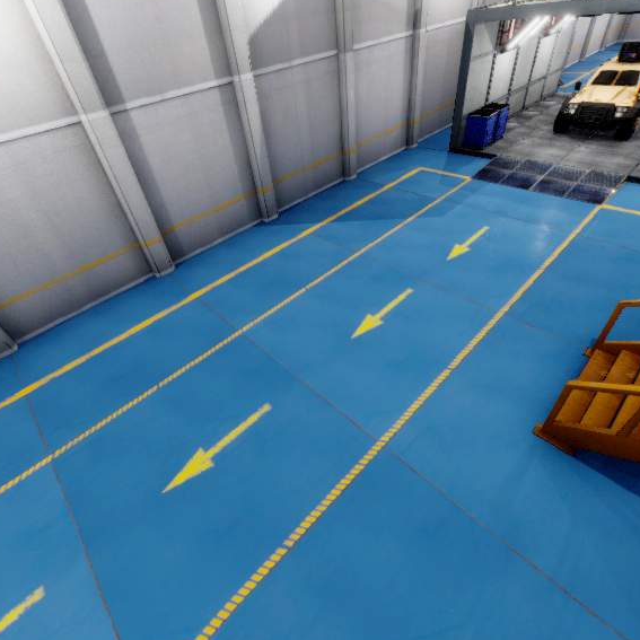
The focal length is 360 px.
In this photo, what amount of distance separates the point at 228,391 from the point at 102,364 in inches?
122

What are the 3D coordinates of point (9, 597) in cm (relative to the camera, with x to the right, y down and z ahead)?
(-403, 359, 468)

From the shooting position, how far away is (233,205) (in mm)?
10849

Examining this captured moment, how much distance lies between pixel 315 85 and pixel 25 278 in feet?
31.6

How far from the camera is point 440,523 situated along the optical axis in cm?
491

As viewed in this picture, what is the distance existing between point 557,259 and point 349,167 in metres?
7.73

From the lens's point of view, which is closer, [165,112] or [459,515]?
[459,515]

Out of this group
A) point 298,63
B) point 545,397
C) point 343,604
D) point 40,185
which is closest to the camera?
point 343,604

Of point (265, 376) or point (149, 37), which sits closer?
point (265, 376)

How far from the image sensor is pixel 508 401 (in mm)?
6149

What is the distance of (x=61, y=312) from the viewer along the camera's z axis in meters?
8.74

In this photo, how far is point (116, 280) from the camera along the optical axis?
9356 mm

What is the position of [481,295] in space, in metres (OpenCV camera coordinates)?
(3.59, -0.57, 8.16)

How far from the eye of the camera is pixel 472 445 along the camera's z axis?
5.65 m

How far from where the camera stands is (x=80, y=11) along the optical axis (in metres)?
6.61

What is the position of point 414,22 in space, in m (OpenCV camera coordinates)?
(3.38, -10.70, 12.73)

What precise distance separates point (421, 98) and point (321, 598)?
55.6 ft

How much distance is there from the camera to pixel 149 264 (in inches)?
386

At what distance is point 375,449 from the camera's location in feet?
18.8

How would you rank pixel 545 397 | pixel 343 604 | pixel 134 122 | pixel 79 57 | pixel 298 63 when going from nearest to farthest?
pixel 343 604, pixel 545 397, pixel 79 57, pixel 134 122, pixel 298 63

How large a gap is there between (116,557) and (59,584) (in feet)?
2.38

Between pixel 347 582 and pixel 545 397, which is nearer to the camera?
pixel 347 582

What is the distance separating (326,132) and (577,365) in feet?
33.2
